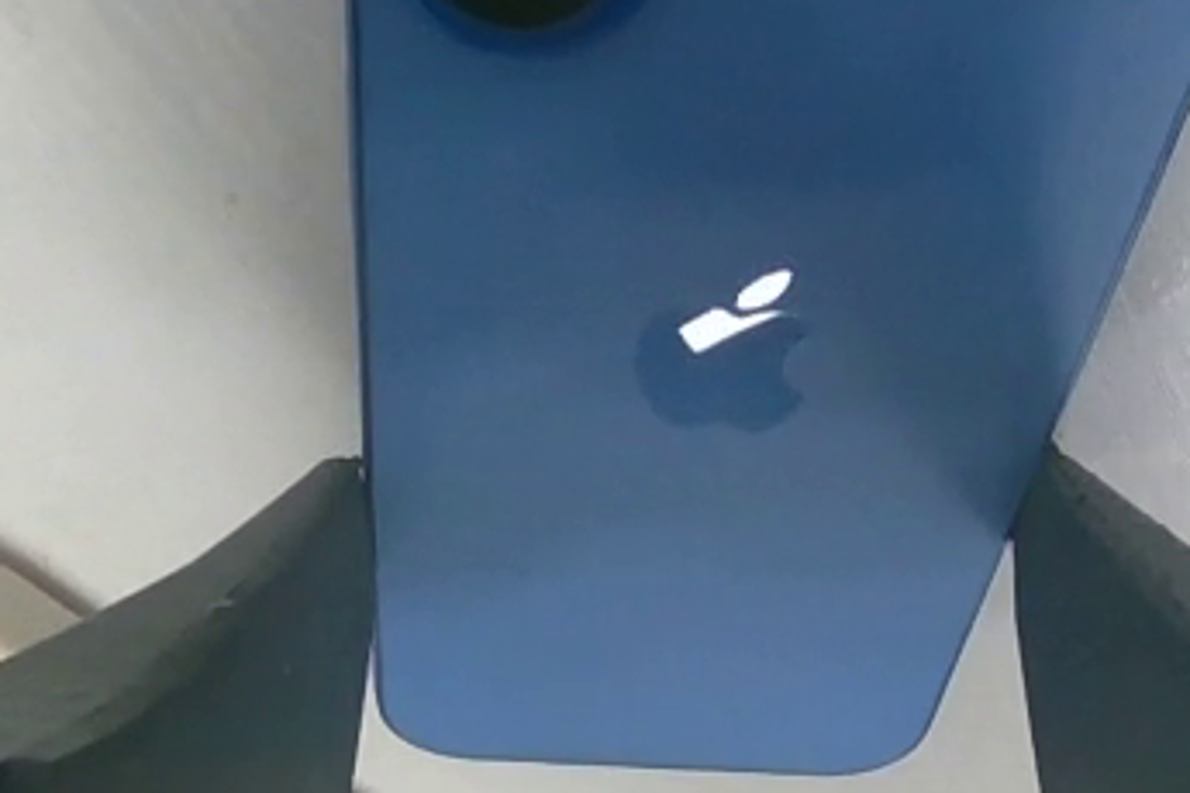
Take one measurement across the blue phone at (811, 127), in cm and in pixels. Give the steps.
True span: about 7.1 cm
Edges: (353, 127), (1177, 127)
Apparent span = 1177 - 353 = 824 px
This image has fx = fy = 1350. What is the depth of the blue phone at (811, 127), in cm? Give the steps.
Depth = focal length * true span / apparent span = 1350 * 7.1 / 824 = 11.6 cm
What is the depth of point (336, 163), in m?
0.14
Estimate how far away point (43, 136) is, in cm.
14.1
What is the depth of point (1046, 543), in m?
0.13
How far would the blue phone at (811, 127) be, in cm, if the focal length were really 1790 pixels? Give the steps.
Depth = focal length * true span / apparent span = 1790 * 7.1 / 824 = 15.4 cm
